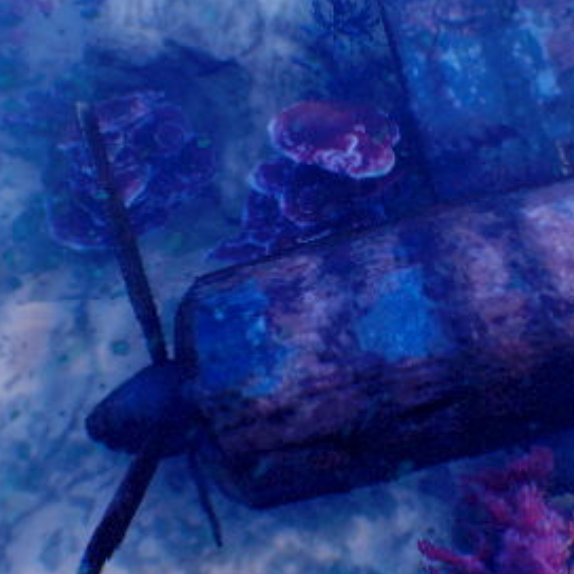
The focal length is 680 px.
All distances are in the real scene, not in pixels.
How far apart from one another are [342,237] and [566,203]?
48.4 inches

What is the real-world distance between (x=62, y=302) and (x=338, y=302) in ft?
10.2

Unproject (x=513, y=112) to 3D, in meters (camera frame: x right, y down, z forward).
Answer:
(1.63, -1.24, 4.58)

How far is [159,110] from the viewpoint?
6.13 m

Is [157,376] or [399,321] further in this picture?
[157,376]

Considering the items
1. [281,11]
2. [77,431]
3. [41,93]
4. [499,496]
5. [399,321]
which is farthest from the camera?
[41,93]

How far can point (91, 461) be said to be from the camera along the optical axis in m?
4.75

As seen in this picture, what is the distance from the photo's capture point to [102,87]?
6553 millimetres

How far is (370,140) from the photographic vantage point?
466cm

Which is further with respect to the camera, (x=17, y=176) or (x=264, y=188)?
(x=17, y=176)

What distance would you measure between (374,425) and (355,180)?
1808 mm

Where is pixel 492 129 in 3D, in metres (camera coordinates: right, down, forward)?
(1.46, -1.11, 4.57)

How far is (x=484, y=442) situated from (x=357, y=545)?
1.09m

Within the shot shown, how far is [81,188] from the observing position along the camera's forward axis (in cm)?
594

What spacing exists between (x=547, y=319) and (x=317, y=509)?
197cm

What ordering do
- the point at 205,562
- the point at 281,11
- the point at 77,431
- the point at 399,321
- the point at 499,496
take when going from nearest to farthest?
1. the point at 399,321
2. the point at 499,496
3. the point at 205,562
4. the point at 77,431
5. the point at 281,11

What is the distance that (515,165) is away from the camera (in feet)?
14.9

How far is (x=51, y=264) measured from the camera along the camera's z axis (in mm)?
6041

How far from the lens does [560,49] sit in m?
4.64

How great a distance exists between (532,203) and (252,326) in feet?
5.28

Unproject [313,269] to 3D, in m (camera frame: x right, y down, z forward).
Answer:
(0.16, -0.10, 3.54)

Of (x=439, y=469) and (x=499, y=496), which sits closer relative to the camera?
(x=499, y=496)

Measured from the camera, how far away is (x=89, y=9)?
7.97 metres
